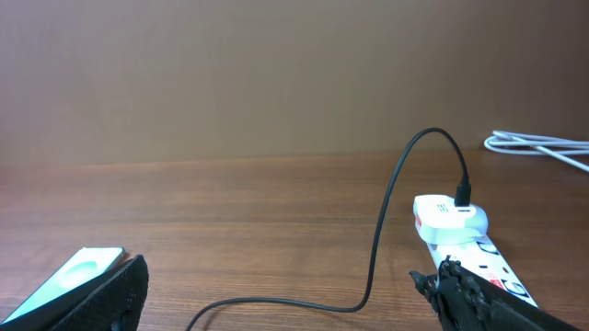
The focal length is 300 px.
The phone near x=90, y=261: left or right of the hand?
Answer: Left
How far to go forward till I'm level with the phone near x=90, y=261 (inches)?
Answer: 8.5 in
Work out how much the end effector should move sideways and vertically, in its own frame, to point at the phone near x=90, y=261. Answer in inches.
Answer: Left by 10.1 in / down by 7.7 in
